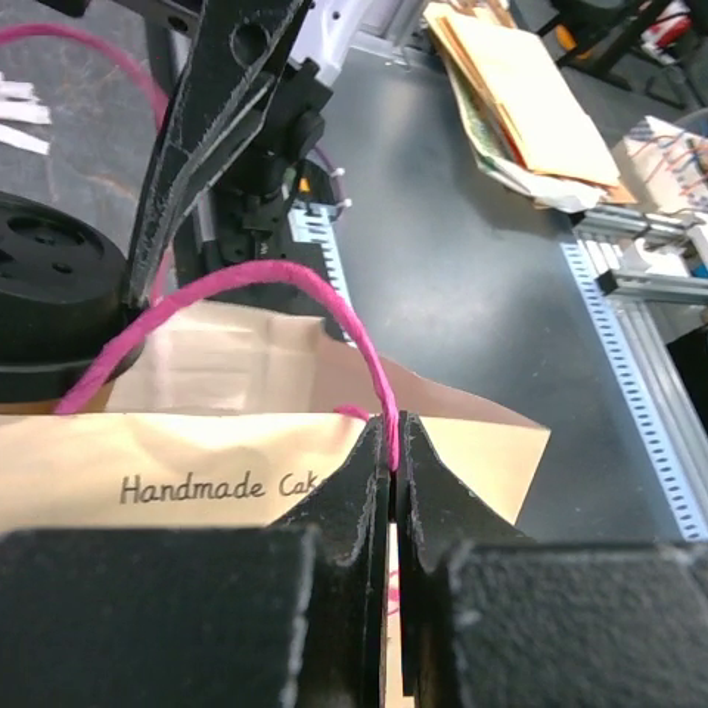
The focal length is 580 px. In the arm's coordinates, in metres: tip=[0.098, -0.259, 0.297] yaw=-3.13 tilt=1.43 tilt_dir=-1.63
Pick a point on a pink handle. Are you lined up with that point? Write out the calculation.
Pink handle: at (148, 323)
Spot straight below the gripper: (202, 591)
Offset right in the image ≈ -0.063 m
Offset up in the image ≈ 0.027 m
Image right, in the arm's axes = (cos(yaw), sin(yaw)) = (cos(-3.13), sin(-3.13)) = (-1.000, -0.012)
Image up, in the arm's axes = (-sin(yaw), cos(yaw)) = (0.012, -1.000)
Move = offset right · image right + offset up · image up = -0.063 · (-1.000, -0.012) + 0.027 · (0.012, -1.000) = (0.063, -0.026) m
New position = tip + move = (0.098, -0.259) + (0.063, -0.026) = (0.161, -0.285) m
Length of the move = √(0.063² + (-0.026)²) = 0.068 m
Lined up (within 0.02 m)? 0.068 ≥ 0.02, so no
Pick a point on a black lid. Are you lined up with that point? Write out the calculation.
Black lid: at (19, 279)
Spot straight below the gripper: (202, 591)
Offset right in the image ≈ -0.093 m
Offset up in the image ≈ 0.026 m
Image right, in the arm's axes = (cos(yaw), sin(yaw)) = (cos(-3.13), sin(-3.13)) = (-1.000, -0.012)
Image up, in the arm's axes = (-sin(yaw), cos(yaw)) = (0.012, -1.000)
Move = offset right · image right + offset up · image up = -0.093 · (-1.000, -0.012) + 0.026 · (0.012, -1.000) = (0.093, -0.025) m
New position = tip + move = (0.098, -0.259) + (0.093, -0.025) = (0.191, -0.284) m
Length of the move = √(0.093² + (-0.025)²) = 0.096 m
Lined up (within 0.02 m)? 0.096 ≥ 0.02, so no
